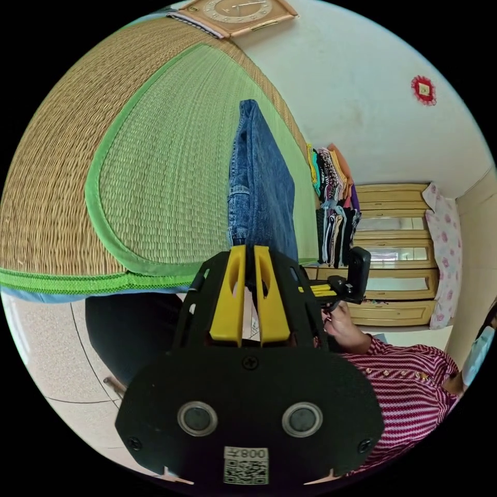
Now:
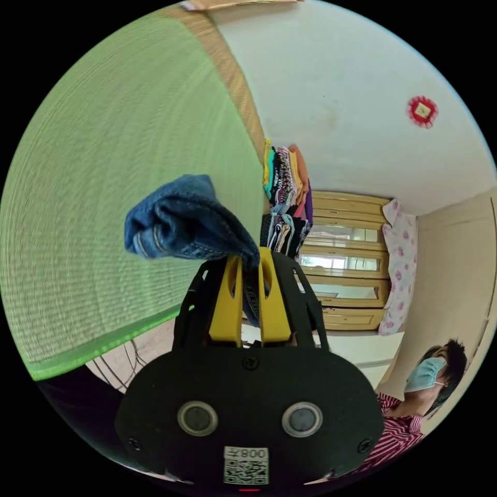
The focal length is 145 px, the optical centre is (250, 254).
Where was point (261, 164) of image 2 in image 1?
[308, 165]
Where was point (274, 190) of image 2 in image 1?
[323, 186]
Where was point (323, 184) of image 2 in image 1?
[365, 177]
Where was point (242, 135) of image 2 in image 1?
[292, 143]
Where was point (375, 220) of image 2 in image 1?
[417, 207]
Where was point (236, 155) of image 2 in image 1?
[292, 159]
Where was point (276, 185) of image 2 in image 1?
[323, 182]
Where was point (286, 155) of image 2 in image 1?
[327, 155]
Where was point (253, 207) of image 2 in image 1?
[309, 202]
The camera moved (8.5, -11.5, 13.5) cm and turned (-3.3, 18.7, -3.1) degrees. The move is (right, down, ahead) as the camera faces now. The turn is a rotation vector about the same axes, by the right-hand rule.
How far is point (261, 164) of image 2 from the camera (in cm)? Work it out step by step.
Same point in image 1: (308, 165)
Lens distortion: too large to triangulate
Estimated depth ~ 83.4 cm
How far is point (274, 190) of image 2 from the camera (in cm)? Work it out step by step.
Same point in image 1: (323, 186)
Lens distortion: too large to triangulate
Estimated depth ~ 94.2 cm
